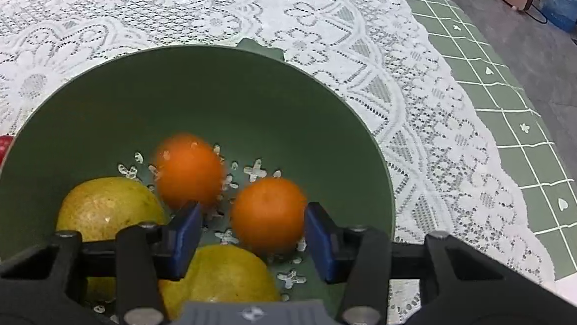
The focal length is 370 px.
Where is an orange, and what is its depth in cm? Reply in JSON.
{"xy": [269, 208], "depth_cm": 18.6}
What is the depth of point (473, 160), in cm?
29.8
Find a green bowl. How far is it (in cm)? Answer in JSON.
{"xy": [247, 102], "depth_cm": 24.8}
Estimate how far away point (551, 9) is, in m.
1.622
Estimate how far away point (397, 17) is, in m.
0.466
